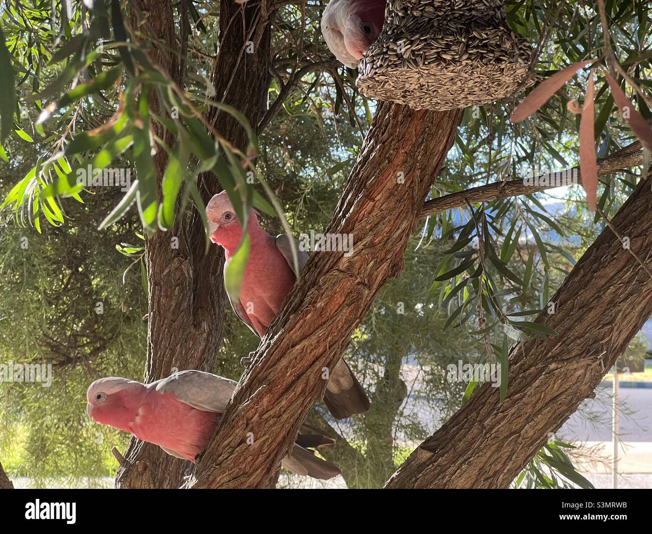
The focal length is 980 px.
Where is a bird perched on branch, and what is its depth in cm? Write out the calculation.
Location: (186, 416)
Endpoints: (88, 390), (338, 469)
Size in the image = sqrt((338 - 88)^2 + (469 - 390)^2) = 262 px
Physical size ≈ 33.0 cm
Depth = focal length * physical size / size in the image = 980 * 33.0 / 262 = 123.4 cm
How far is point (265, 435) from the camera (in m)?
1.12
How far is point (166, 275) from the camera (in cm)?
142.0
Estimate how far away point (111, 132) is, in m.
0.73
